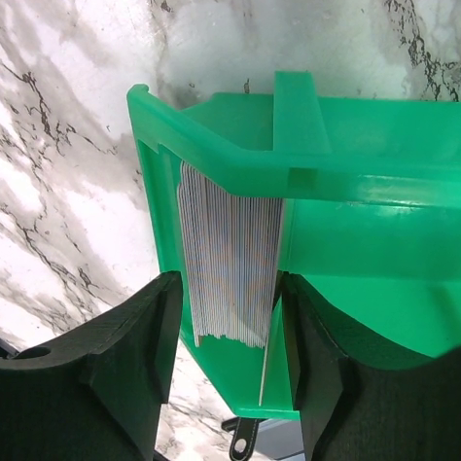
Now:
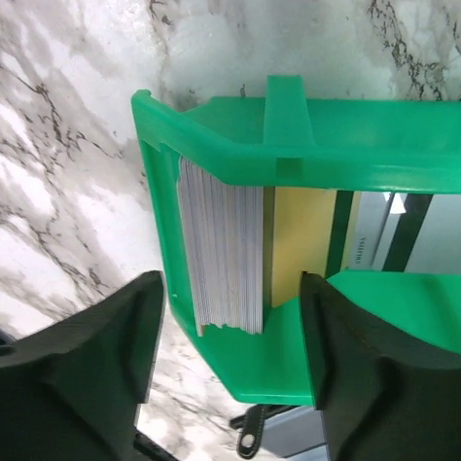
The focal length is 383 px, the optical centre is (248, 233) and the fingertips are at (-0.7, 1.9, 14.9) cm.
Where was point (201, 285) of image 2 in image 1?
[201, 294]
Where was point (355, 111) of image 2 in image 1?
[368, 112]
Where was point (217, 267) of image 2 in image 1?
[218, 278]
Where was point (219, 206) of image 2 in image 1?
[222, 215]
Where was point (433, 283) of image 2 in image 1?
[440, 291]
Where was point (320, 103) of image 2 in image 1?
[330, 102]
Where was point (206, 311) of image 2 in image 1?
[205, 322]
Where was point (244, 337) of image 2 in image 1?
[243, 350]
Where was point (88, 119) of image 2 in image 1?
[80, 111]
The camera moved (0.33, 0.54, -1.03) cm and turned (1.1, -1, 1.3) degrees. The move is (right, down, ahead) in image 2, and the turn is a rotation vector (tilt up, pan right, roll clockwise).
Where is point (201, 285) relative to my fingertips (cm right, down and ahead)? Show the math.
In image 1: (201, 294)
Lens distortion: small, but the point shifts too little to triangulate reliably
Depth ≈ 16.0 cm
Right of the camera = (x - centre x) * depth / focal length = (201 - 248) * 16.0 / 383 = -2.0 cm
Down from the camera = (y - centre y) * depth / focal length = (285 - 233) * 16.0 / 383 = 2.2 cm
From the fingertips = (right, down, depth) - fingertips = (-2.0, 2.2, 16.0) - (-0.7, 1.9, 14.9) = (-1.3, 0.3, 1.1) cm
Between the fingers? maybe
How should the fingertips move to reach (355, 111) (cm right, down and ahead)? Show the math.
In image 1: (368, 112)
Lens distortion: small
With the camera's turn undone = (368, 112) rotated by (-1.1, 1, -1.3) degrees = (372, 117)
Parallax in x = 372 - 355 = 17 px
Pixels from centre = 372 - 248 = 124 px
Depth = (focal length * move right - pixels from centre * move ahead) / parallax = (383 * 0.33 - 124 * (-1.03)) / 17 = (126.39 - (-127.72)) / 17 = 254.11 / 17 = 14.9 cm
Right of the camera = (x - centre x) * depth / focal length = (355 - 248) * 14.9 / 383 = 4.2 cm
Down from the camera = (y - centre y) * depth / focal length = (111 - 233) * 14.9 / 383 = -4.7 cm
From the fingertips = (right, down, depth) - fingertips = (4.2, -4.7, 14.9) - (-0.7, 1.9, 14.9) = (4.9, -6.6, 0.0) cm
Between the fingers? no
